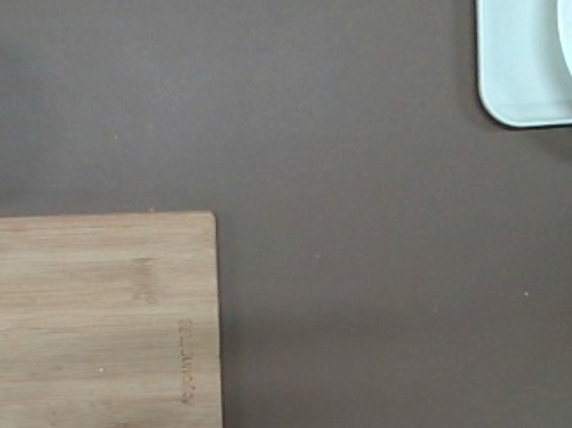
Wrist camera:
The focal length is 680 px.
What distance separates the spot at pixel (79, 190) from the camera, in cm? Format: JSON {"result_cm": 52.0}
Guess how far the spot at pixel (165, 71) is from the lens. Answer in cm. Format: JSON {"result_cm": 52.8}
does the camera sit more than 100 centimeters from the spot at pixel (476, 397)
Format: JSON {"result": false}
